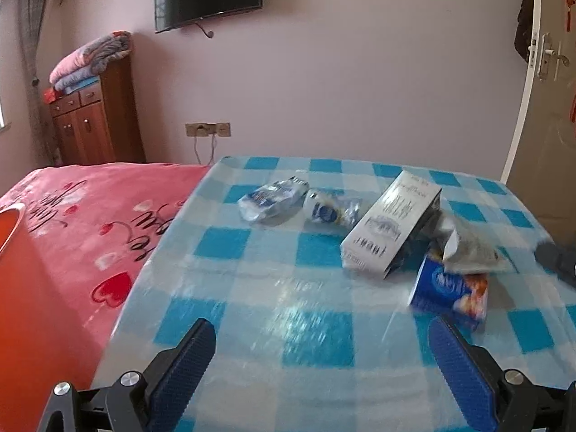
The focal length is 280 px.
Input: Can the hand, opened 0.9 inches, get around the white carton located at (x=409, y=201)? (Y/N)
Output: N
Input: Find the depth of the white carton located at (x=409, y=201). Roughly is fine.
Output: 30 centimetres
